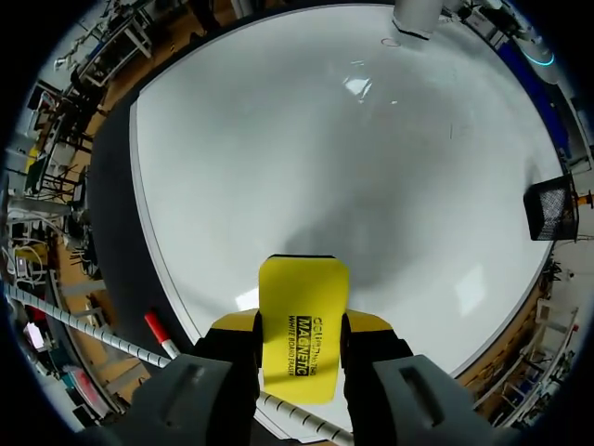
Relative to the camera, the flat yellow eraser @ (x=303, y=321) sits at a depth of 0.091 metres.
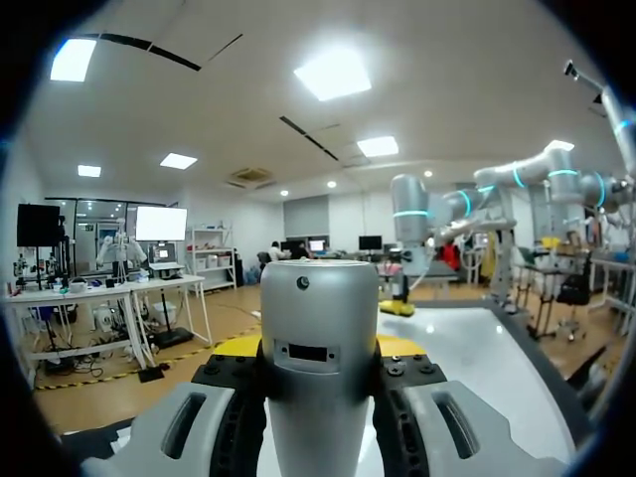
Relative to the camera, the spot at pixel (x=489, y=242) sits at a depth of 3.352 metres.
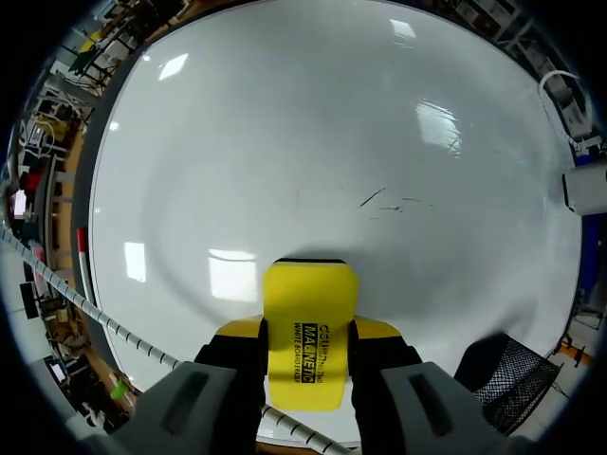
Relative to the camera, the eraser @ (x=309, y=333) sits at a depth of 0.091 metres.
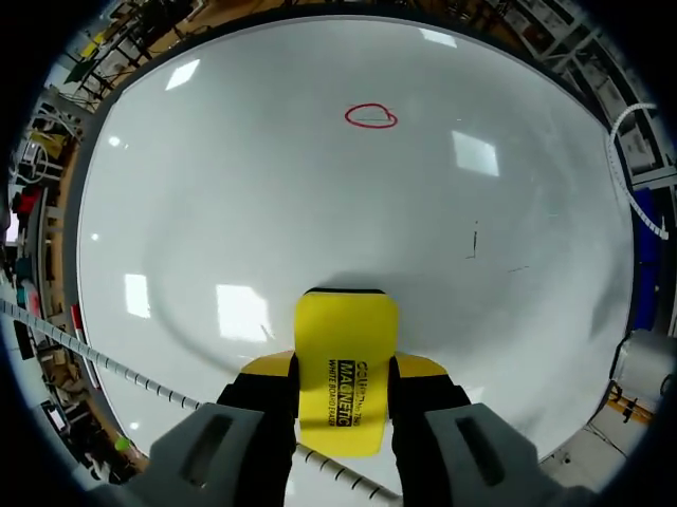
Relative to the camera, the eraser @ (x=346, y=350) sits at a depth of 0.093 metres.
